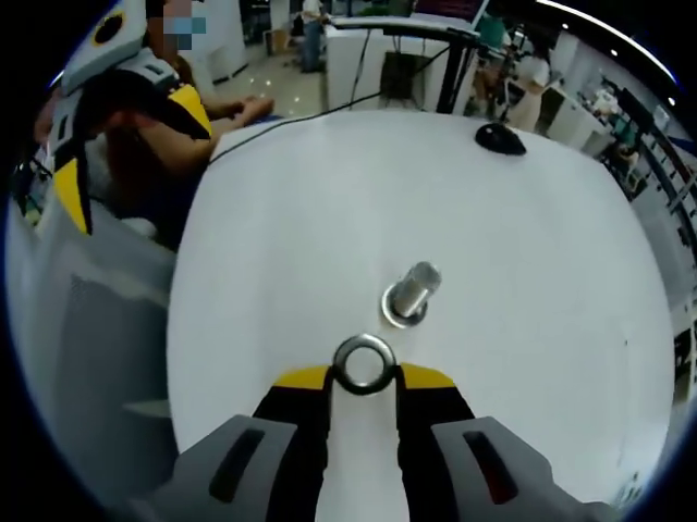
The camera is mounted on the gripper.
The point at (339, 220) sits 221 mm from the camera.
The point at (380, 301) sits 185 mm from the camera.
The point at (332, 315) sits 179 mm from the camera.
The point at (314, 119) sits 314 mm from the camera.
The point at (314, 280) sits 193 mm from the camera.
